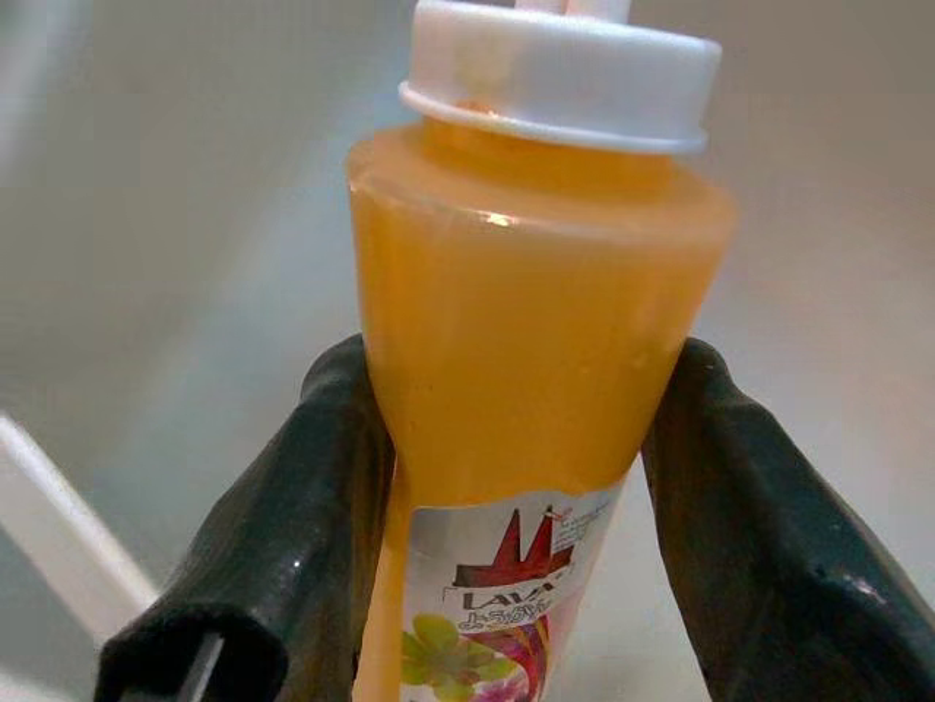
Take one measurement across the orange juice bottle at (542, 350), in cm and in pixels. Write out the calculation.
True size: about 3.9 cm
Opposite edges: (367, 350), (678, 350)
Size in pixels = 678 - 367 = 311 px
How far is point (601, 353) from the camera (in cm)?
6.7
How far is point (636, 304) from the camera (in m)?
0.065
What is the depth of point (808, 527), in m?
0.056
